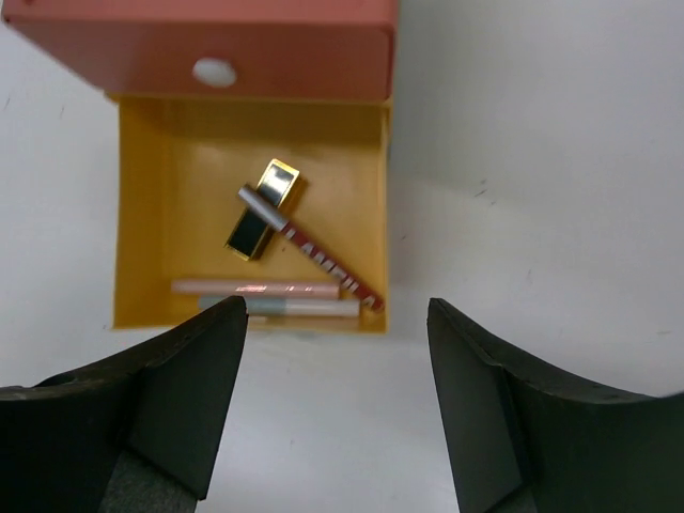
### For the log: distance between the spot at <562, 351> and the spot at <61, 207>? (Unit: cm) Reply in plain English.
From the spot at <562, 351> to the spot at <61, 207> it is 49.9 cm.

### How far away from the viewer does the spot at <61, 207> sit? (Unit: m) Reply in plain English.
The spot at <61, 207> is at a depth of 0.420 m.

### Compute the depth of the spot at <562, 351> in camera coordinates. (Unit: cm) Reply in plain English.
The camera is separated from the spot at <562, 351> by 36.3 cm.

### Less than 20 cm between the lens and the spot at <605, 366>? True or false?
False

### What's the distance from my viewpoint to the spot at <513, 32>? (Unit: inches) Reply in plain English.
The distance from the camera to the spot at <513, 32> is 15.8 in.

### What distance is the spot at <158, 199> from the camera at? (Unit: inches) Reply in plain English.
Looking through the camera, the spot at <158, 199> is about 12.9 in away.

